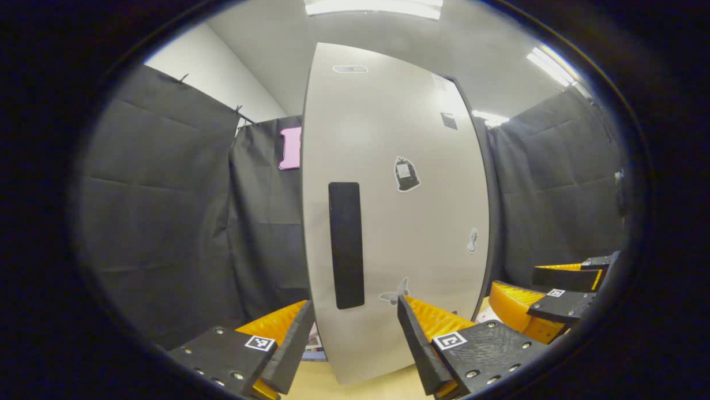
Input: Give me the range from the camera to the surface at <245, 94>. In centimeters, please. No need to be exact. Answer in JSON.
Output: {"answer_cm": 168}
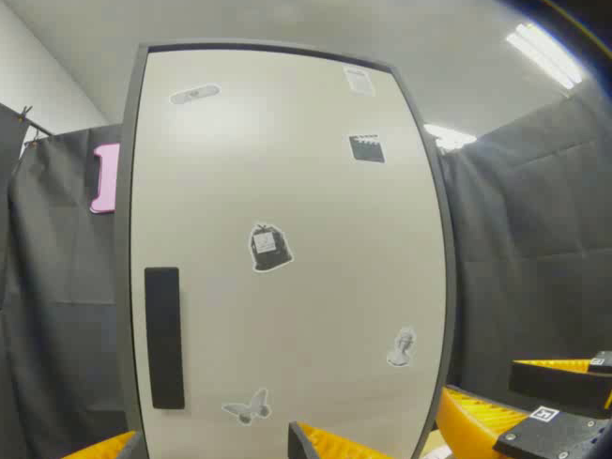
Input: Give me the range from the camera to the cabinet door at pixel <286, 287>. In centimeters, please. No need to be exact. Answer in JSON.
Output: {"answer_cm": 28}
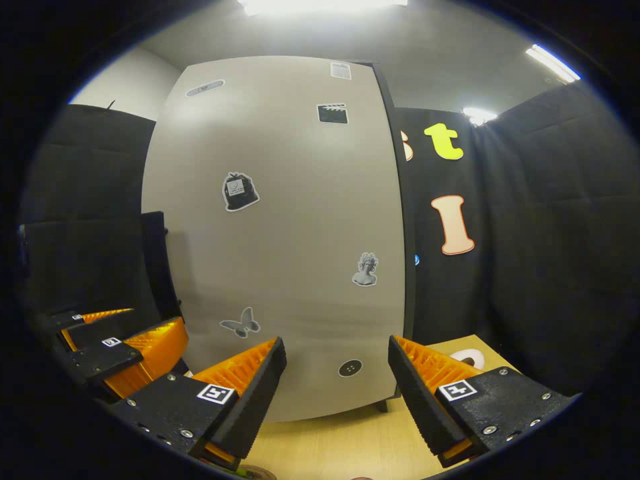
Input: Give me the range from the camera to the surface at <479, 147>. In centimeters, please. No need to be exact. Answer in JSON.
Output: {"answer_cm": 91}
